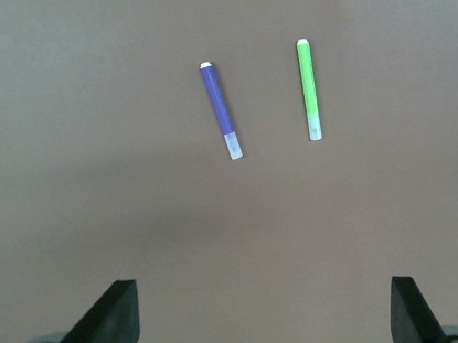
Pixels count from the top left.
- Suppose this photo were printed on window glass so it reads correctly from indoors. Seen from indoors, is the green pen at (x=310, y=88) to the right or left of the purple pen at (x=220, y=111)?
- Right.
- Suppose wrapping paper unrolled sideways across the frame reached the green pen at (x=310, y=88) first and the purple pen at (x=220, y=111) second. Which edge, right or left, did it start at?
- Right.
